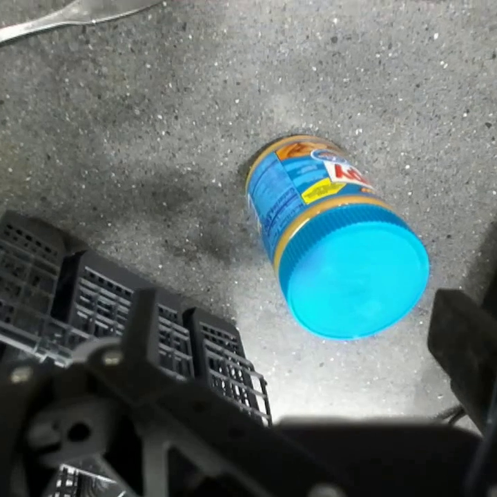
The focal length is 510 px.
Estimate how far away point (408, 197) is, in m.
0.372
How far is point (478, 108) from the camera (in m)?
0.342
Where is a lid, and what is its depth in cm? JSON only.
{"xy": [355, 264], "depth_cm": 24.3}
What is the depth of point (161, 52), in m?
0.303
